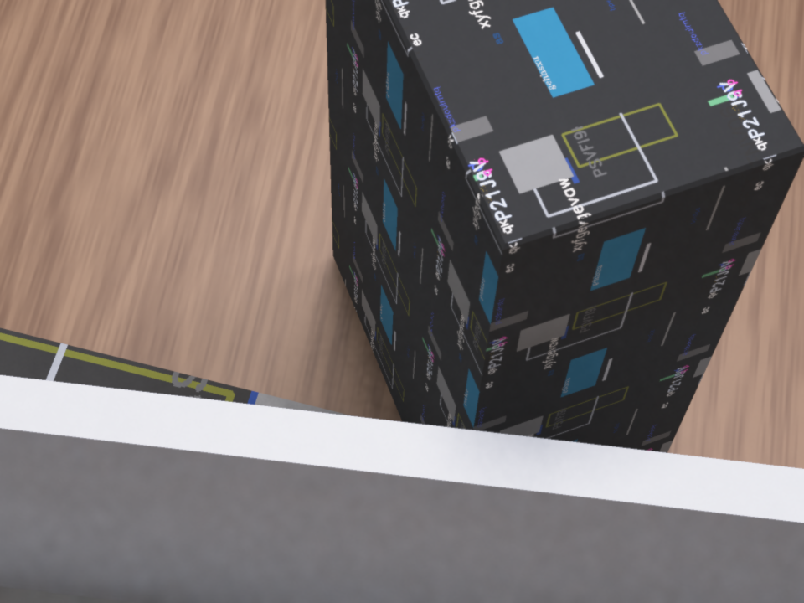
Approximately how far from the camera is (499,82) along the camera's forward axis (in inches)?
12.05

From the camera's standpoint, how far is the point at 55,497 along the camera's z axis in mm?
355

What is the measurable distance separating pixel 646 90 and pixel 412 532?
11.2cm

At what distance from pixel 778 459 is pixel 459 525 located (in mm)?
148

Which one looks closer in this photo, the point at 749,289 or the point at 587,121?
the point at 587,121

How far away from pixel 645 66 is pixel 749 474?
8.6 centimetres

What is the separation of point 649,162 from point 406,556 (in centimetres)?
11.7

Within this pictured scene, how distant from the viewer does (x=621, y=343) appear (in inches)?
13.89

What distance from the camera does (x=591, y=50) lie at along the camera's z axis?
0.310m

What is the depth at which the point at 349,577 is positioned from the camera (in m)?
0.383

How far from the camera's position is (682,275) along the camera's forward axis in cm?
33.2

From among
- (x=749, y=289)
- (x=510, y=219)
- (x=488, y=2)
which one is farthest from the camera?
(x=749, y=289)

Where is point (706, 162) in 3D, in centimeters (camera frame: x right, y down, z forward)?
(5.8, -2.6, 29.9)

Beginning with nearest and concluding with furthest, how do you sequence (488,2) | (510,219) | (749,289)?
1. (510,219)
2. (488,2)
3. (749,289)

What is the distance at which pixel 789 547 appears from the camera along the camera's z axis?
32.9 cm

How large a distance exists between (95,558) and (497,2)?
0.176m

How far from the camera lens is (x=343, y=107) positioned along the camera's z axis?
0.390 metres

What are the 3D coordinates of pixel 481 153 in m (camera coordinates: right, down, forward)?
(0.015, -0.028, 0.298)

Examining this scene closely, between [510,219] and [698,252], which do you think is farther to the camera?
[698,252]

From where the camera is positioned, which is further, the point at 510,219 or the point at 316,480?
the point at 316,480

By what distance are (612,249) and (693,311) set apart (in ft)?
0.173

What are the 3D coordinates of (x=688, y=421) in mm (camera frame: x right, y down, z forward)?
(84, 35, 458)

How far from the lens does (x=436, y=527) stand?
344mm
